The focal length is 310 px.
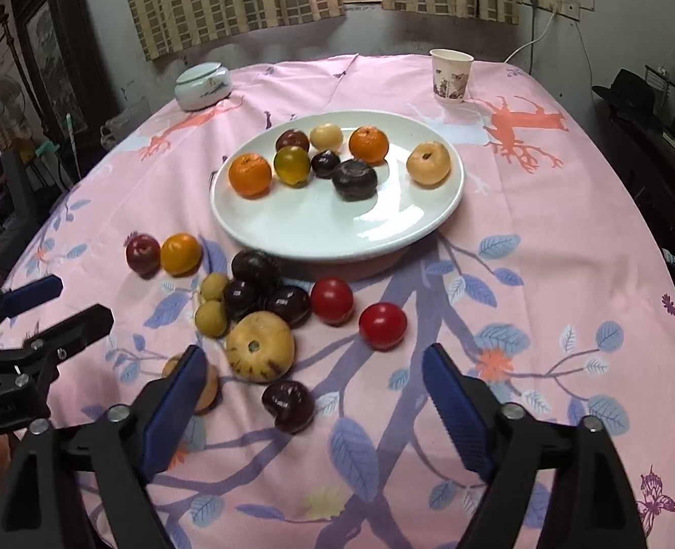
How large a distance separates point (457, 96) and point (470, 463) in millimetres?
519

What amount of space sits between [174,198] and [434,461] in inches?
15.46

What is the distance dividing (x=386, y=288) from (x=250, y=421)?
140 millimetres

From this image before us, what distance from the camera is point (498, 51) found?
2.730 ft

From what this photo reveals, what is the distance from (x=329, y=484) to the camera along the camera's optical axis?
0.510 feet

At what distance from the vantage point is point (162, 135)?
51.0cm

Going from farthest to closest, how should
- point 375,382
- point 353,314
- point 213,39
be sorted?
point 213,39, point 353,314, point 375,382

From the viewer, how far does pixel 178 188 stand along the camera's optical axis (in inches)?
14.41

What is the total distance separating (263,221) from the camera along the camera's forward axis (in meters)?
0.294

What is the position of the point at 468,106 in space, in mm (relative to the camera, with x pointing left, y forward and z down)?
(-212, 413, -263)

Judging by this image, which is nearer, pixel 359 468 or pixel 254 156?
pixel 359 468

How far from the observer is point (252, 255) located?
22.3cm

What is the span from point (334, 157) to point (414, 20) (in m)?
0.996

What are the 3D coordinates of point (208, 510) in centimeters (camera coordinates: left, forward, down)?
(6.8, 12.6, 13.2)

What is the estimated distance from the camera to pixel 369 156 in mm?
318

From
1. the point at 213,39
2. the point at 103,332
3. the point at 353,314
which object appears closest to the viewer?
the point at 103,332

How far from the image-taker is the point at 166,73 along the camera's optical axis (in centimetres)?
111.6

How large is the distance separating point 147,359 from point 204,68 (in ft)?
2.070

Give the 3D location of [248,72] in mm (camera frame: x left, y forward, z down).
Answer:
(226, 675, -532)

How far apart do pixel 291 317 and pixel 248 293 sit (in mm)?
35

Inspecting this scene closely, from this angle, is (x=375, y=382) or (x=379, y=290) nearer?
(x=375, y=382)

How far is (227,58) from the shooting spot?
1.058 metres
